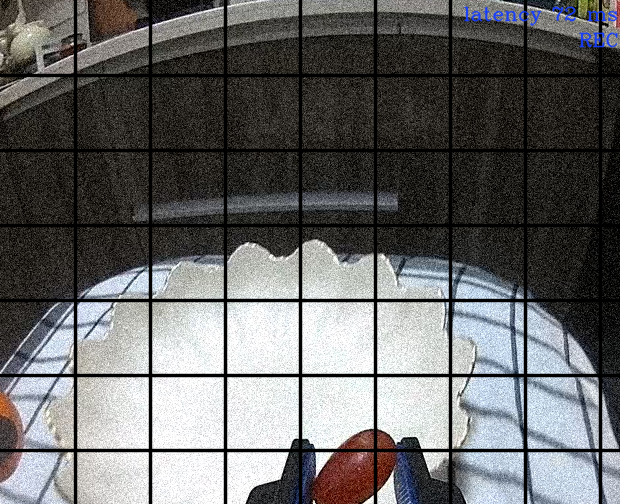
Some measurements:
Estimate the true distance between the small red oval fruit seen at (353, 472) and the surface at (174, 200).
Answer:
I'd say 83.3 cm.
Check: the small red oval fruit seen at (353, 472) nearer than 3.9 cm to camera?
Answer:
no
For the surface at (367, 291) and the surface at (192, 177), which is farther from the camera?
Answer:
The surface at (192, 177).
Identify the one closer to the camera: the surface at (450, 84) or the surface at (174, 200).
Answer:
Pretty sure it's the surface at (450, 84).
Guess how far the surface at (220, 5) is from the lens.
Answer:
Depth: 71.9 cm.
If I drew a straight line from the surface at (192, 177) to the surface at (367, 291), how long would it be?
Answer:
About 59.9 cm apart.
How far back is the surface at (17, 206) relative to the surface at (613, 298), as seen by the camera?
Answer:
Roughly 31.7 cm.
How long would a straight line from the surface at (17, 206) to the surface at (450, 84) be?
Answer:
Roughly 106.4 cm in a straight line.
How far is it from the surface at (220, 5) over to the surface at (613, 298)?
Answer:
They're about 94.3 cm apart.
